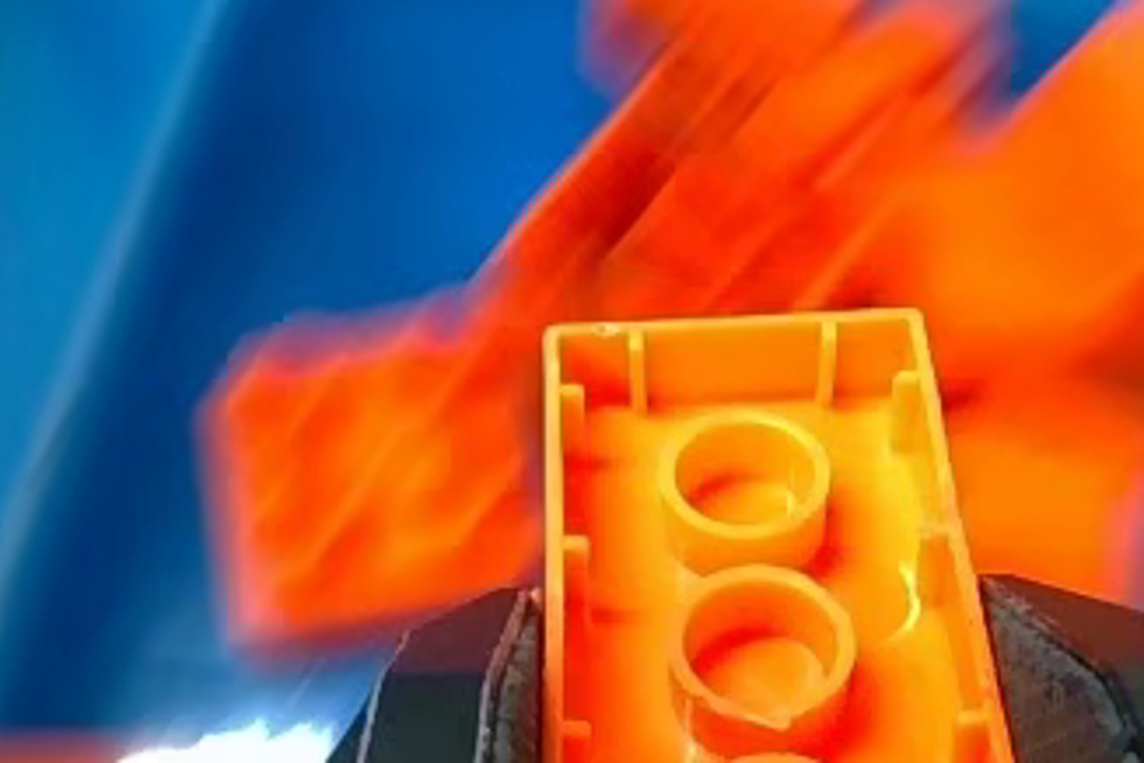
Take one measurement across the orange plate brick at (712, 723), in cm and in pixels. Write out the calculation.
Real span ≈ 2.9 cm
Edges: (547, 725), (1002, 720)
Apparent span = √((1002 − 547)² + (725 − 720)²) = 455 px
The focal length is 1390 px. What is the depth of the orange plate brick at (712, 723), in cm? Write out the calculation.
Distance = focal length × real span / apparent span = 1390 × 2.9 / 455 = 8.9 cm
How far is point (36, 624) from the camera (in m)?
0.141
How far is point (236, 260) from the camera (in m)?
0.165
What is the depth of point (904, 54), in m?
0.163
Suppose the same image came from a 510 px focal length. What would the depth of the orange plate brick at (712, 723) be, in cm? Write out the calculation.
Distance = focal length × real span / apparent span = 510 × 2.9 / 455 = 3.3 cm
